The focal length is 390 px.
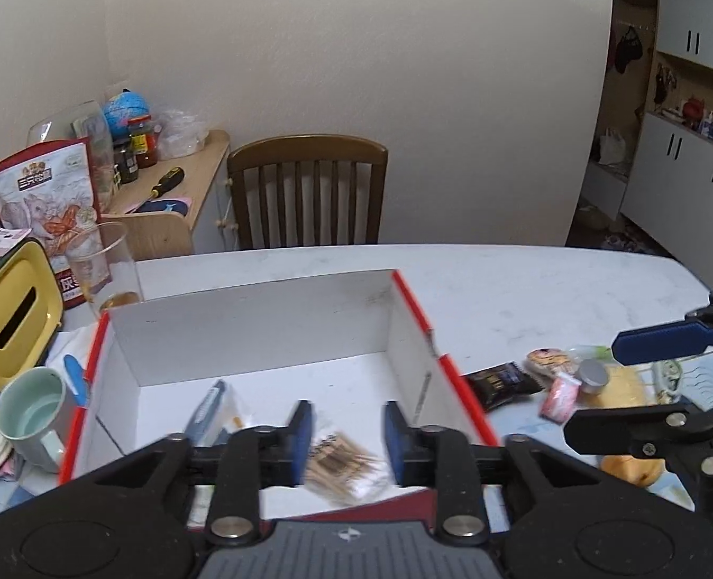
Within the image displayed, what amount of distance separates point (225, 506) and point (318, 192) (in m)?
1.16

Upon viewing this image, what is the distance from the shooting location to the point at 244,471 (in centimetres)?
7.5

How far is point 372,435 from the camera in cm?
34.4

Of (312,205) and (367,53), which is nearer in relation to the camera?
(367,53)

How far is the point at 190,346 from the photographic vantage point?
35.9cm

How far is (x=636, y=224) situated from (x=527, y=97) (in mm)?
1866

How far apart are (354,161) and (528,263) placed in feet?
2.16

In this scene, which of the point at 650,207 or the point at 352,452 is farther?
the point at 650,207

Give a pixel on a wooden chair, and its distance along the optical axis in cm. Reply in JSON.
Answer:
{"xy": [308, 190], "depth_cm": 117.6}

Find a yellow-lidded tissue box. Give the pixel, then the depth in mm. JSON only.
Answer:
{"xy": [9, 317], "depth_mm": 313}

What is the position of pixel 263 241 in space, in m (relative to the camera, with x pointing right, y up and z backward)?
(-0.288, 0.153, -1.209)

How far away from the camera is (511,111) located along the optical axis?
1.16 meters

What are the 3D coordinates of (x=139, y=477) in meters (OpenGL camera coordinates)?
(-0.050, -0.043, -0.074)

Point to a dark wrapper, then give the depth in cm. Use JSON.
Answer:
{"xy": [503, 383], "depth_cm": 36.6}

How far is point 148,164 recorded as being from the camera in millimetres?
890

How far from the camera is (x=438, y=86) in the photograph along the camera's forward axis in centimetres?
108.1

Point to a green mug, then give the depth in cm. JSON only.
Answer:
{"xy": [33, 418], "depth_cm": 28.4}

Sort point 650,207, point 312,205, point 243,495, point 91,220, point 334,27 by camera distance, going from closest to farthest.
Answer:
point 243,495, point 91,220, point 334,27, point 312,205, point 650,207

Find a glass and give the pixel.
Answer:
(107, 272)

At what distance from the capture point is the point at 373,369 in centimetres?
40.9

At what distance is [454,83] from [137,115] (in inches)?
35.97

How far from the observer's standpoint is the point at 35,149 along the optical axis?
0.38 metres
